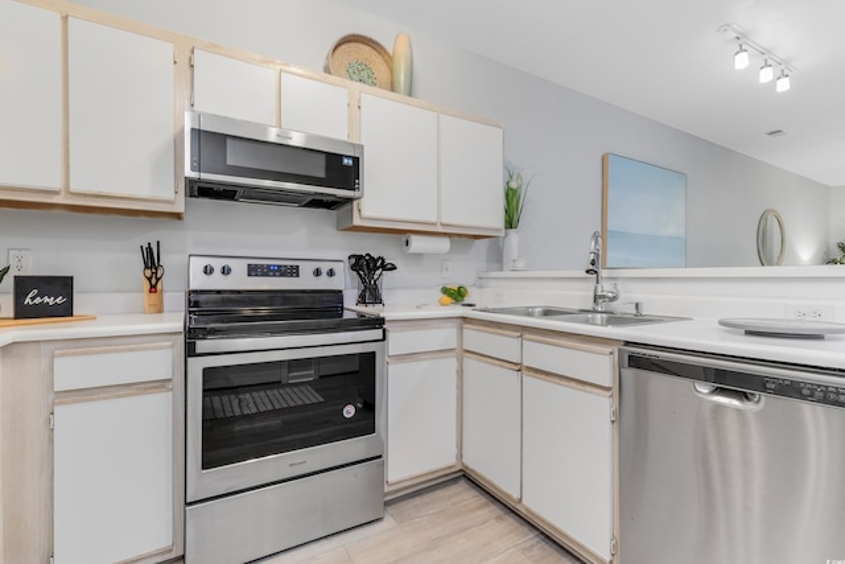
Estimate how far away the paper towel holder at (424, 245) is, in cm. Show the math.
Edge pixels: (403, 243), (450, 246)
Physical span: about 29.4 cm
Span in pixels = sqrt((450 - 403)^2 + (246 - 243)^2) = 47 px
Focal length: about 400 px
Distance from the camera = focal length * physical span / span in pixels = 400 * 29.4 / 47 = 250.2 cm
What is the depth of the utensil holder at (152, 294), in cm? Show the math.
Edge pixels: (146, 279), (146, 314)
Physical span: about 15.7 cm
Span in pixels = 314 - 279 = 35 px
Distance from the camera = focal length * physical span / span in pixels = 400 * 15.7 / 35 = 179.4 cm
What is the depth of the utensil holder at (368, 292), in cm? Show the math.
Edge pixels: (356, 301), (383, 301)
Physical span: about 16.0 cm
Span in pixels = 383 - 356 = 27 px
Distance from the camera = focal length * physical span / span in pixels = 400 * 16.0 / 27 = 237.0 cm
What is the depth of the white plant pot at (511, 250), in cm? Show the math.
Edge pixels: (510, 229), (510, 270)
Physical span: about 29.1 cm
Span in pixels = 270 - 229 = 41 px
Distance from the camera = focal length * physical span / span in pixels = 400 * 29.1 / 41 = 283.9 cm
